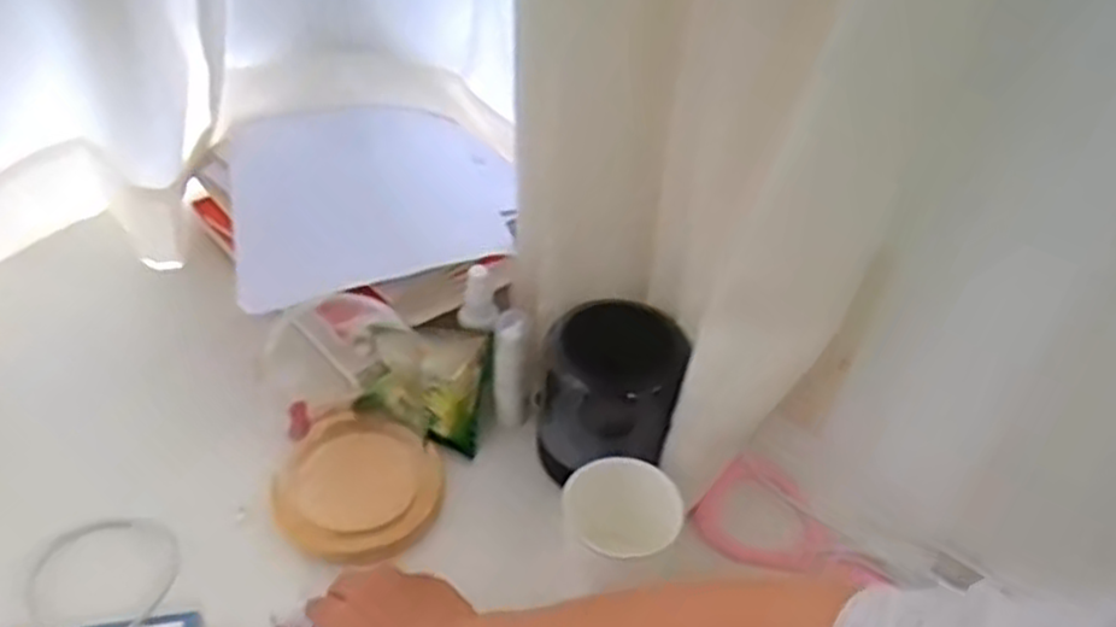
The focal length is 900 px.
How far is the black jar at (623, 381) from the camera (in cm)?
63.4
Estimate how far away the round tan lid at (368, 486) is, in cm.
63.6
